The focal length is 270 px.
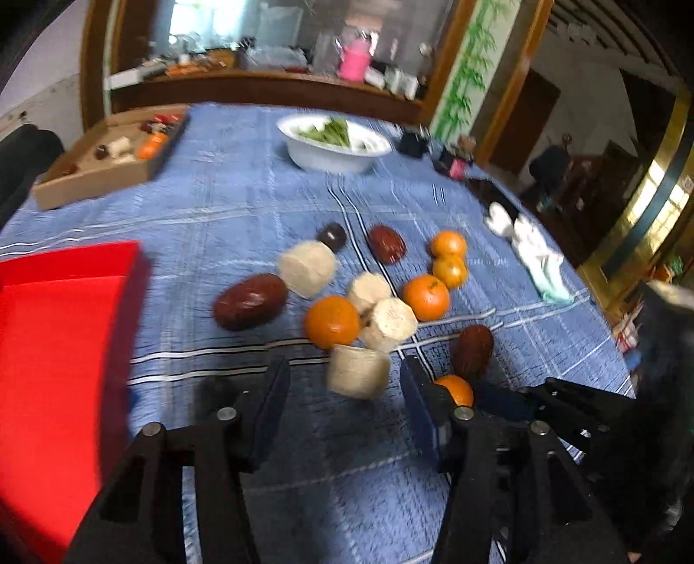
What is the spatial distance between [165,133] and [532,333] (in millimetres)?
548

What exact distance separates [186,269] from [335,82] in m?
0.729

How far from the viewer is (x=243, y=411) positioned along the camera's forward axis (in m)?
0.078

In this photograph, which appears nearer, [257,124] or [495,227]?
[495,227]

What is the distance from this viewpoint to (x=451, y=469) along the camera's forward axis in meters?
0.063

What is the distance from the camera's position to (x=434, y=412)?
77 mm

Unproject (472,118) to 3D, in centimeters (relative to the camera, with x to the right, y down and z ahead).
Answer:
(48.8, -66.9, 78.2)

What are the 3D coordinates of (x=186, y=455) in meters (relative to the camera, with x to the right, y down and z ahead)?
(-0.049, 0.051, 0.060)

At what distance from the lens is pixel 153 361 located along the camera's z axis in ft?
0.428

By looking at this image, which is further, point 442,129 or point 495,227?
point 442,129

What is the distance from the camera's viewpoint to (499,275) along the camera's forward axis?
27.3 centimetres

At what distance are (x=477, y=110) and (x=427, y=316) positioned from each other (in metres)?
1.008

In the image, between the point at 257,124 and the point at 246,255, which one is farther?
the point at 257,124

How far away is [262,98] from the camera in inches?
24.36

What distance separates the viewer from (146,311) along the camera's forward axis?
150mm

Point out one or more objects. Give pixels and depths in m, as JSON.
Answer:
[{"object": "beige chunk", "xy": [358, 371], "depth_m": 0.139}]

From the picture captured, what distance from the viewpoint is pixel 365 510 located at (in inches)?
4.26

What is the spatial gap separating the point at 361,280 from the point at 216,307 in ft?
0.332
